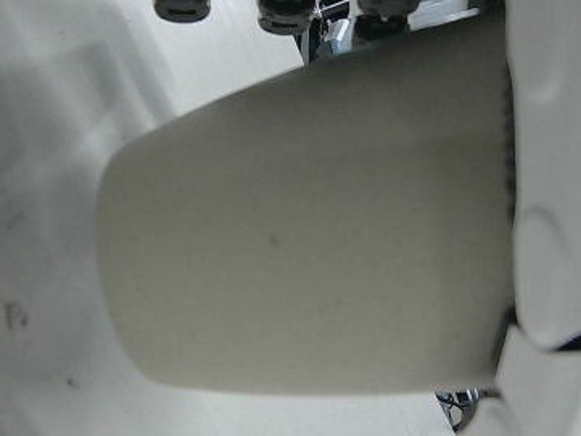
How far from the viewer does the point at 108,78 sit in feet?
0.796

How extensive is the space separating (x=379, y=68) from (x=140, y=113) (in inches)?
6.39

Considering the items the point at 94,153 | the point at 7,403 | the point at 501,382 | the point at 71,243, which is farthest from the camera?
the point at 94,153

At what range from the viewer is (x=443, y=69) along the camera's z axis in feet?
0.345

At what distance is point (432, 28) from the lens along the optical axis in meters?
0.114

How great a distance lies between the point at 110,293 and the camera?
0.425ft

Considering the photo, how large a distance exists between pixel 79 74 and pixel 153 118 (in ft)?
0.153

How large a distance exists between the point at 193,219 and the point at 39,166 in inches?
3.55

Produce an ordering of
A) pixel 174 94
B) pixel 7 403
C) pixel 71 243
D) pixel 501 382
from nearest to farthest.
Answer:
pixel 501 382 < pixel 7 403 < pixel 71 243 < pixel 174 94

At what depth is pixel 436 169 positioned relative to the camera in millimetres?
101

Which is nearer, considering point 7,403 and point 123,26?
point 7,403

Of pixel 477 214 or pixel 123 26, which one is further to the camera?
pixel 123 26

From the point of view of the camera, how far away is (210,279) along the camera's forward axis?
0.117 meters

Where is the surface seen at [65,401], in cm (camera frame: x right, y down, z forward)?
(-5.2, 4.2, 17.6)

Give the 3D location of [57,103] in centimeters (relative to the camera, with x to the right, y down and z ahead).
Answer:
(-6.5, -3.2, 20.7)

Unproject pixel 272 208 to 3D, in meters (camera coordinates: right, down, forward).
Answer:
(-0.003, -0.001, 0.110)

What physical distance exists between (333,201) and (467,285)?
0.022 metres

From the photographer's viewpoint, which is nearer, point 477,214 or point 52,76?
point 477,214

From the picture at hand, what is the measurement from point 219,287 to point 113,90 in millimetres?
146

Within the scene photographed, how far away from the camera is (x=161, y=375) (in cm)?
13.3

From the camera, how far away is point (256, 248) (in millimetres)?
112

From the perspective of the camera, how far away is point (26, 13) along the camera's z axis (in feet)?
0.674

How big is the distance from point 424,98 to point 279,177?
0.024 metres
